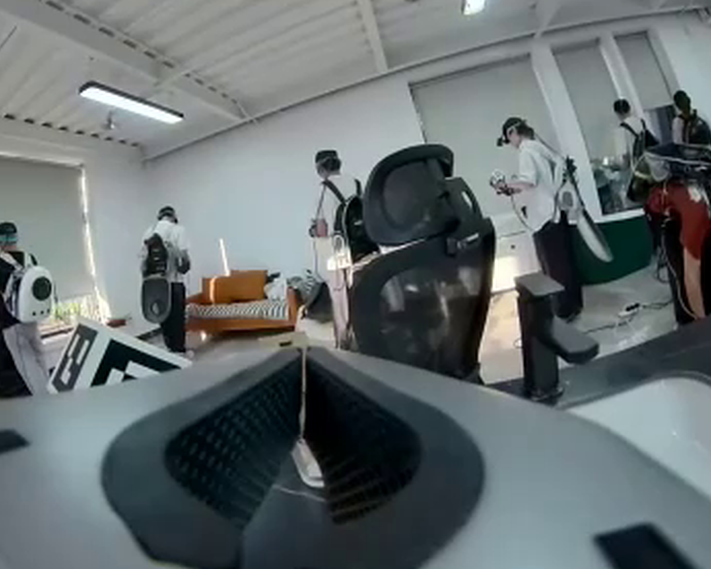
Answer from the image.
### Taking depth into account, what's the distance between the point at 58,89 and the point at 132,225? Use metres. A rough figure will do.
2.3 metres

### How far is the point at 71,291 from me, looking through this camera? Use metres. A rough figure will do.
3.1 metres

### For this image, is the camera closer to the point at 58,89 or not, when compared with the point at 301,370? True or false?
false

